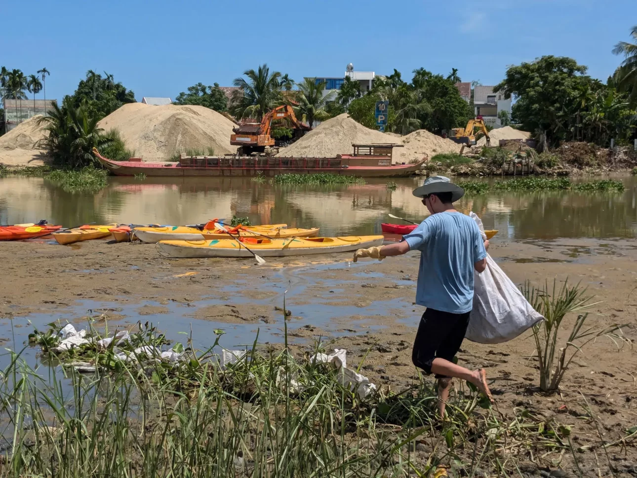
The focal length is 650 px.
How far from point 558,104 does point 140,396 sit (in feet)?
153

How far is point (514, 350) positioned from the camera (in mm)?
5977

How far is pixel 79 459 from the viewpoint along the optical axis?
3154 mm

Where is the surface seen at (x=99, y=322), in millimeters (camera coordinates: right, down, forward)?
(-2366, 901, 6996)

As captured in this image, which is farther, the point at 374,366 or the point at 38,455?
the point at 374,366

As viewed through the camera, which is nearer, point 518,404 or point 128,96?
point 518,404

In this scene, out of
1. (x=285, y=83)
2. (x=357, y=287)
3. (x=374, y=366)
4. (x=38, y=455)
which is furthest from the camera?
(x=285, y=83)

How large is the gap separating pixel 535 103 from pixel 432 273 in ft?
151

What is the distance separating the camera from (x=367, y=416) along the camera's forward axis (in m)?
4.24

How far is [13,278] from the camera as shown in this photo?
30.6 ft

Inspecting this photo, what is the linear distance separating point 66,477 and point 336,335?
3956 millimetres

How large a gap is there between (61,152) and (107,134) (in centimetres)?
318

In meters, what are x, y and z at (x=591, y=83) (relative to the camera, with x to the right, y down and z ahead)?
(20.24, -11.52, 47.94)

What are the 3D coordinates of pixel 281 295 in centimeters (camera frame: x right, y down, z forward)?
(-50, 77, 878)

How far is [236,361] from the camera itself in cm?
496

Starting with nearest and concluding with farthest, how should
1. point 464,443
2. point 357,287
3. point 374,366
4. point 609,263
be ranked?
point 464,443
point 374,366
point 357,287
point 609,263

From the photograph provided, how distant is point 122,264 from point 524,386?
7.78m

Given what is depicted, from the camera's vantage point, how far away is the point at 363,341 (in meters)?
6.45

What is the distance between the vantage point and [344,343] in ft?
20.8

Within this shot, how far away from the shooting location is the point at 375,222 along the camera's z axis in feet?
60.3

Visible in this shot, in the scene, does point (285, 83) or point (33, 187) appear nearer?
point (33, 187)

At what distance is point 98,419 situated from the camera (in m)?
4.37

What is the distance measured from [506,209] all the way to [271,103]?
113 feet
